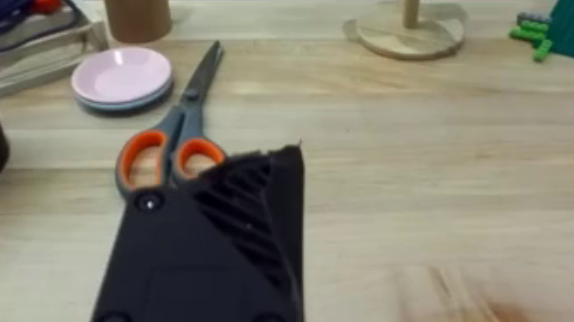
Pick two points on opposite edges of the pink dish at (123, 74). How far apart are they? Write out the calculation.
True span ≈ 7.9 cm
Opposite edges: (71, 80), (170, 71)
Apparent span = √((170 − 71)² + (80 − 71)²) = 99 px
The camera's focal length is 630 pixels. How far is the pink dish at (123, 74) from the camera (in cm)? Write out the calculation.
Distance from the camera = focal length × true span / apparent span = 630 × 7.9 / 99 = 50.3 cm
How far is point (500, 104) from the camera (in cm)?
50.9
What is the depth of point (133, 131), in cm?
48.0
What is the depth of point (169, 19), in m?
0.61
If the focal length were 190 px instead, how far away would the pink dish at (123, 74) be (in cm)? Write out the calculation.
Distance from the camera = focal length × true span / apparent span = 190 × 7.9 / 99 = 15.2 cm
